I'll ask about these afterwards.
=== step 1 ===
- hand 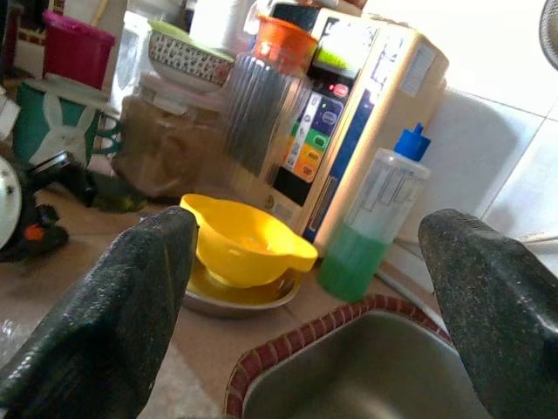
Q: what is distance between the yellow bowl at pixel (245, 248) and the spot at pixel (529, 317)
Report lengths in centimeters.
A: 25.6 cm.
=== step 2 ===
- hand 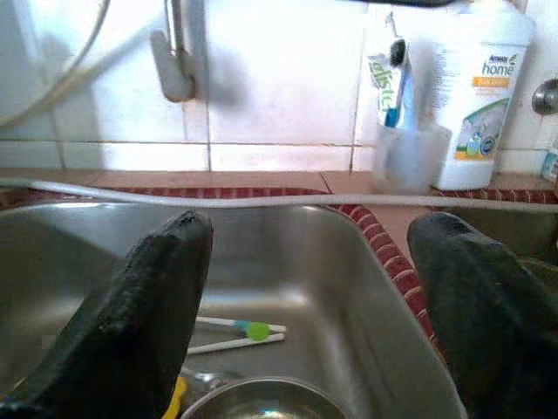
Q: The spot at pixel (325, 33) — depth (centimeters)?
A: 42.2 cm.
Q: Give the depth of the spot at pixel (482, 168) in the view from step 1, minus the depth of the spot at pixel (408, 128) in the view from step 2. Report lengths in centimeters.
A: 10.2 cm.
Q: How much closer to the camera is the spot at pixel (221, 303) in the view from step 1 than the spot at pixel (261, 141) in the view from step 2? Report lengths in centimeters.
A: 18.6 cm.
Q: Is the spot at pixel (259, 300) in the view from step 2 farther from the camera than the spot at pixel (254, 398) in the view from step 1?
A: Yes.
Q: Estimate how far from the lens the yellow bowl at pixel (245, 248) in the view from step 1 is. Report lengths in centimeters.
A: 30.4 cm.
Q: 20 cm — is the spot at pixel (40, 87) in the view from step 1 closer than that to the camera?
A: No.
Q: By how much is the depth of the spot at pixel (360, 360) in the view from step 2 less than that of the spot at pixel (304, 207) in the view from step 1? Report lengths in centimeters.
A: 10.7 cm.
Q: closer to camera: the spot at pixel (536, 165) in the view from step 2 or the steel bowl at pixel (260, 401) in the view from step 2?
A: The steel bowl at pixel (260, 401) in the view from step 2.
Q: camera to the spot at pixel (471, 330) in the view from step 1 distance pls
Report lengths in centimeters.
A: 7.6 cm.
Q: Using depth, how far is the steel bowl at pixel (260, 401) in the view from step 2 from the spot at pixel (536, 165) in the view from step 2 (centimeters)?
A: 48.2 cm.
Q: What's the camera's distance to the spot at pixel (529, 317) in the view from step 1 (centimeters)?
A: 5.9 cm.
